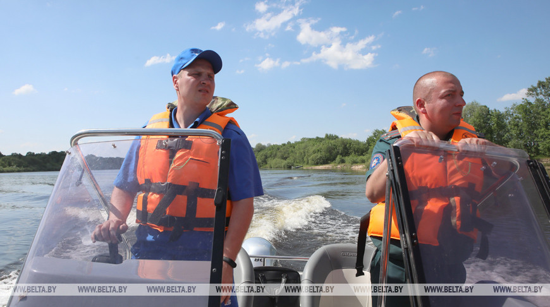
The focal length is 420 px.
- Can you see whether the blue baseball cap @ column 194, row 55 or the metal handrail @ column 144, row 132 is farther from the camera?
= blue baseball cap
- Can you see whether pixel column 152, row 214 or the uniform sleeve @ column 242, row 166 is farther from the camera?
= uniform sleeve @ column 242, row 166
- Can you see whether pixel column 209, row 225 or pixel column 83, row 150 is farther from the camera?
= pixel column 83, row 150
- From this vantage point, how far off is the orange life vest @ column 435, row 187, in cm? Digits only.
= 153
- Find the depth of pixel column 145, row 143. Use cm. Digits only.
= 161
